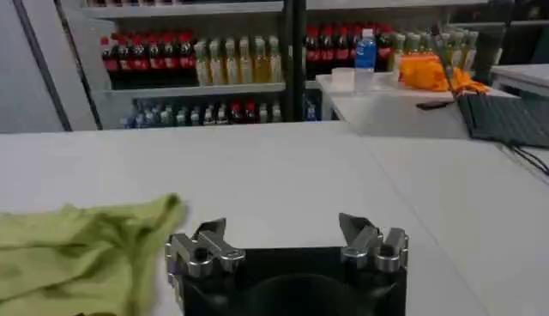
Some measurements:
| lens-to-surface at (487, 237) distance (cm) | 36.9 |
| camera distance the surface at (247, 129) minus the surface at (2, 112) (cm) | -126.3 |
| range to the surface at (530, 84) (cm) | 115.5 |
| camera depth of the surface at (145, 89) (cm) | 137.4 |
